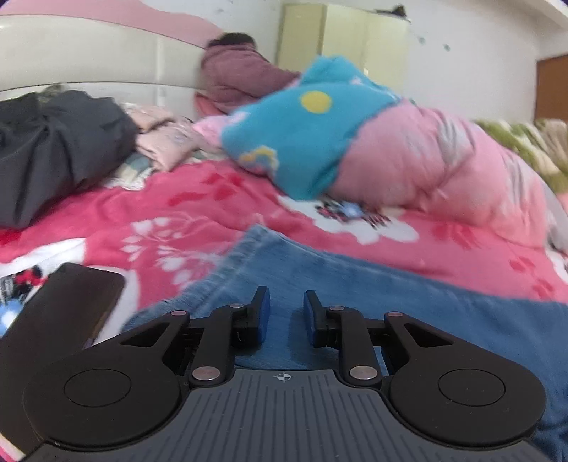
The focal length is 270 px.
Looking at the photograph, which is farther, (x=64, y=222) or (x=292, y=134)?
(x=292, y=134)

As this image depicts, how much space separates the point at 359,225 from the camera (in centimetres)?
38.2

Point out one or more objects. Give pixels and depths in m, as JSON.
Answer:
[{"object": "pink flowered bed cover", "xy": [178, 213], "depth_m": 0.280}, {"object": "headboard", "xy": [107, 53], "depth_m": 0.483}, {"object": "blue jeans", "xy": [355, 284], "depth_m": 0.197}]

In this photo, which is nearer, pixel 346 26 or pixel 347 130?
pixel 347 130

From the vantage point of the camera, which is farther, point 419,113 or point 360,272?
point 419,113

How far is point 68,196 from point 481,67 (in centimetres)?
312.8

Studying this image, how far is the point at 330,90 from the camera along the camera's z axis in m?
0.472

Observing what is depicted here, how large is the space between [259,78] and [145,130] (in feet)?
1.608

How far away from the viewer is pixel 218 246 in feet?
0.826

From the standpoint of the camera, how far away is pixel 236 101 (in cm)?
87.0

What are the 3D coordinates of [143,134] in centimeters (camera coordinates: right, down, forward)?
(-28.7, -20.2, 45.8)

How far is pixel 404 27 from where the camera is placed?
1511mm

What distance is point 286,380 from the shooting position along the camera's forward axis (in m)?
0.062

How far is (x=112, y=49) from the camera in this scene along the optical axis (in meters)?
0.495

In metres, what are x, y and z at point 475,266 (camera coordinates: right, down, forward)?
(0.282, 0.048, 0.319)

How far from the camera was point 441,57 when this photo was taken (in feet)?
5.953

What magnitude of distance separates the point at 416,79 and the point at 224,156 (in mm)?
2295

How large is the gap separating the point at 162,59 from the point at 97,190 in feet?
2.088
